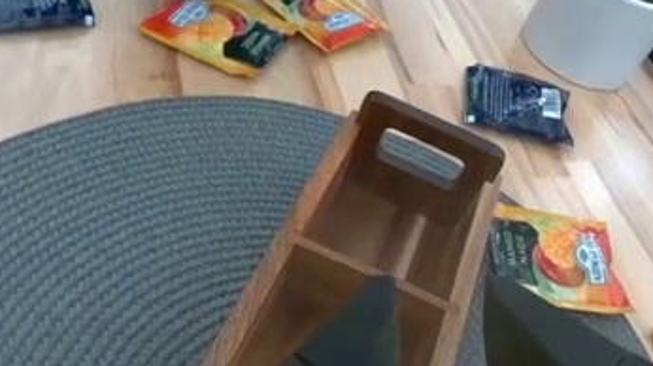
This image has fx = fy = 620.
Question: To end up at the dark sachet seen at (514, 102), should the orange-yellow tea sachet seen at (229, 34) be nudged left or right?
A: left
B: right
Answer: B

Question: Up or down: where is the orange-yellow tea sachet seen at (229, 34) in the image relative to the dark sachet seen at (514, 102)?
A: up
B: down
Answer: A

